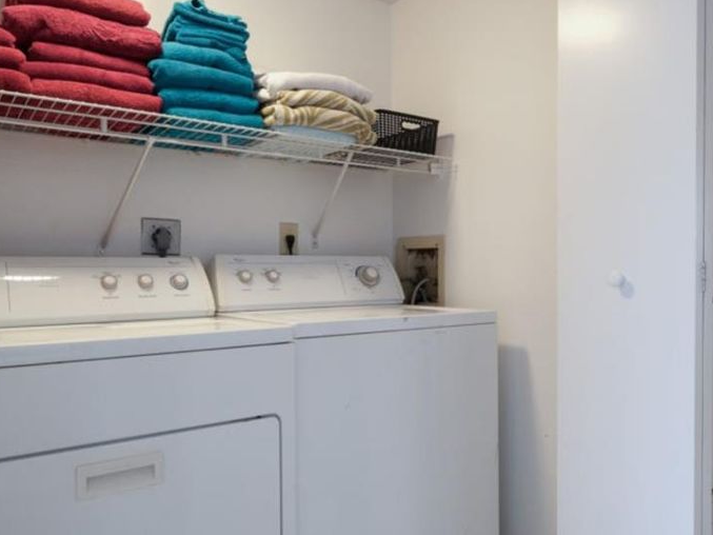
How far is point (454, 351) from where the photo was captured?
1700 mm

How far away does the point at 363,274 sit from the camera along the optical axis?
2103 mm

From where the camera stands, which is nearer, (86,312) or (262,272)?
(86,312)

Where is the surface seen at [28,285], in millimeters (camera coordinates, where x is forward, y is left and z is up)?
(1461, 845, -48)

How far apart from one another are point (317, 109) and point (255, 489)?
3.53ft

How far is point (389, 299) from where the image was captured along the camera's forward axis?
6.95 ft

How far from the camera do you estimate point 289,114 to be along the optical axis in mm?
1662

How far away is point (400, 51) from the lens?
2.38 m

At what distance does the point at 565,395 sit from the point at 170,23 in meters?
1.48

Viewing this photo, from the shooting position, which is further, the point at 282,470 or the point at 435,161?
the point at 435,161

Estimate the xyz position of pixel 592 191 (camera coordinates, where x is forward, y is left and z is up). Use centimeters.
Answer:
(140, -59, 19)

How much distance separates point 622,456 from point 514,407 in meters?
0.59

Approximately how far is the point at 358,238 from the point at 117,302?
1031mm

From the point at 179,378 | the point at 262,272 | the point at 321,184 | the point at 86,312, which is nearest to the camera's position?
the point at 179,378

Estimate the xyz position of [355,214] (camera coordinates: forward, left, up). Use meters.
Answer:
(2.31, 0.00, 0.22)

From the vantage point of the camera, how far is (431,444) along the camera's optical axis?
1.64 meters

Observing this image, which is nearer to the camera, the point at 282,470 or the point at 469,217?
the point at 282,470

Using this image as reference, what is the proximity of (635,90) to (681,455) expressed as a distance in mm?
825

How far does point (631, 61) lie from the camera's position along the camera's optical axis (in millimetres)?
1323

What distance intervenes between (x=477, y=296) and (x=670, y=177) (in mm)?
896

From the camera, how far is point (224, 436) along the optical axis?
1.26 meters

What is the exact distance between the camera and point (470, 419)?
1.74 meters

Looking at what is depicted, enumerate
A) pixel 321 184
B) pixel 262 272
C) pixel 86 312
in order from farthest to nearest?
pixel 321 184 → pixel 262 272 → pixel 86 312
